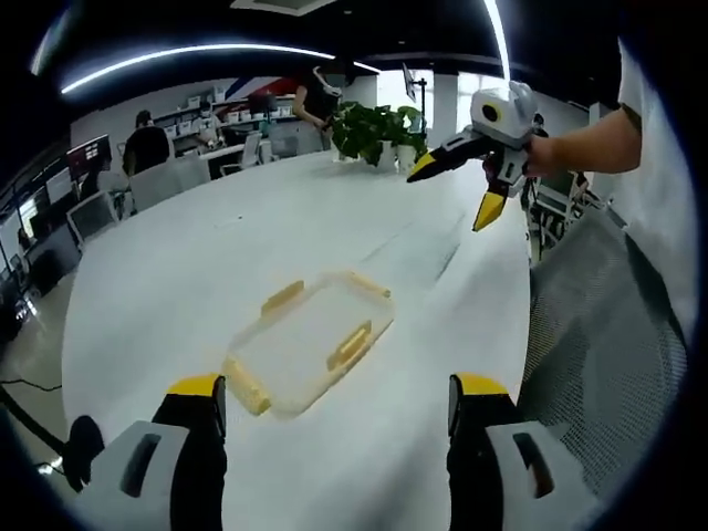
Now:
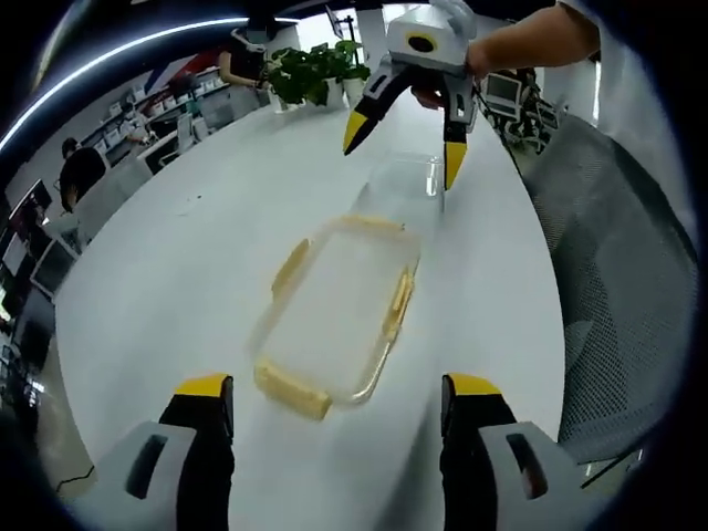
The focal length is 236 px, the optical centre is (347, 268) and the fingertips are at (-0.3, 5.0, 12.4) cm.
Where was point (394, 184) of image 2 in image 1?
[402, 254]
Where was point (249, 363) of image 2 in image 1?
[223, 356]
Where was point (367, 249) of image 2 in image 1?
[354, 304]
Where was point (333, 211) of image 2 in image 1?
[340, 264]
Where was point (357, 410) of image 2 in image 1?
[292, 419]
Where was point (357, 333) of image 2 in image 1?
[313, 362]
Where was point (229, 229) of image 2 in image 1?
[253, 253]
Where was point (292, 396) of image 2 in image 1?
[241, 388]
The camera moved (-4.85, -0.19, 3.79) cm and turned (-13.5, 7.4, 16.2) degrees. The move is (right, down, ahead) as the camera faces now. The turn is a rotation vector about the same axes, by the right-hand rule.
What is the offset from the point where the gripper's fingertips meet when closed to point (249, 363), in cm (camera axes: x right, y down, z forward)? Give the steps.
Same point in image 1: (223, 356)
Lens distortion: too large to triangulate
Depth by eye ≈ 17.4 cm
Right of the camera ≈ -8.3 cm
Down from the camera ≈ 8.0 cm
From the fingertips = (right, down, depth) − fingertips = (-8.3, 8.0, 17.4) − (-0.3, 5.0, 12.4) = (-8.0, 3.0, 5.0) cm
If I closed now, would that point be between the fingertips? no
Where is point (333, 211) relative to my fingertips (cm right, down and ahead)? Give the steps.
Same point in image 1: (340, 264)
Lens distortion: small
Corrected for the turn = (340, 264) rotated by (13.5, -7.4, -16.2) degrees = (300, 214)
Shift in x = 300 − 333 = -33 px
Pixels from centre = 300 − 347 = -47 px
Depth = (focal length × move right − pixels from centre × move ahead) ÷ shift = (236 × (-4.85) − (-47) × 3.79) ÷ (-33) = (-1144.6 − (-178.13)) ÷ (-33) = -966.47 ÷ (-33) = 29.3 cm
Right of the camera ≈ -1.8 cm
Down from the camera ≈ -7.2 cm
From the fingertips = (right, down, depth) − fingertips = (-1.8, -7.2, 29.3) − (-0.3, 5.0, 12.4) = (-1.5, -12.2, 16.9) cm
If I closed now, would that point be between the fingertips? no
